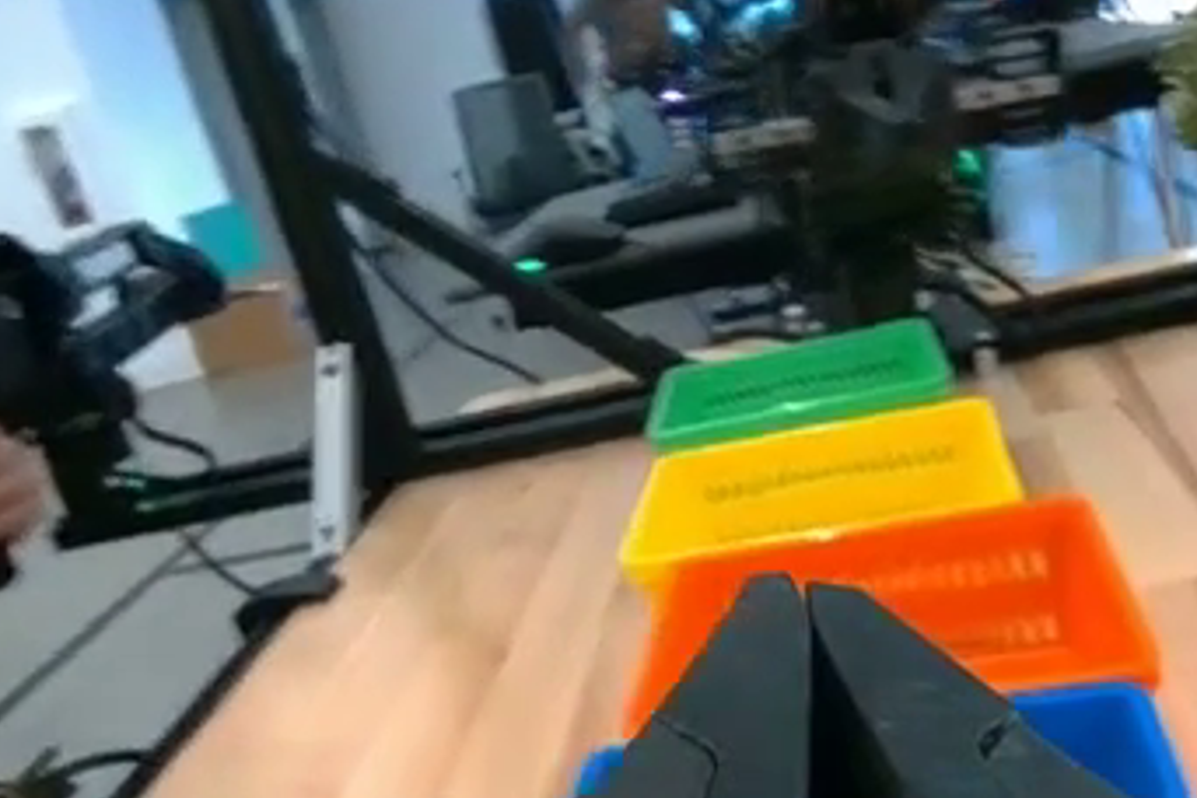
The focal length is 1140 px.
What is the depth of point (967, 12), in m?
0.579
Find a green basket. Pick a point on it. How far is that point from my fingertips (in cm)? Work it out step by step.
Where the fingertips would meet: pixel (820, 620), depth ≈ 10.9 cm
Green basket: pixel (757, 400), depth ≈ 61.2 cm
Forward = object depth − fingertip depth = 61.2 − 10.9 = 50.3 cm
Right of the fingertips ≈ 1.5 cm
Down from the fingertips ≈ -3.2 cm
Total distance = √(forward² + right² + down²) = √(50.3² + 1.5² + (-3.2)²) = 50.4 cm
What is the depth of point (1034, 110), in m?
0.572
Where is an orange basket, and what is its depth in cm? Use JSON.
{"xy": [999, 575], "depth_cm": 42.8}
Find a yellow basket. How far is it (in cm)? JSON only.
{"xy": [911, 463], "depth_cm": 53.5}
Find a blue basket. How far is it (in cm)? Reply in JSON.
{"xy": [1100, 726], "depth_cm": 29.5}
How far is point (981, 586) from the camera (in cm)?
43.1
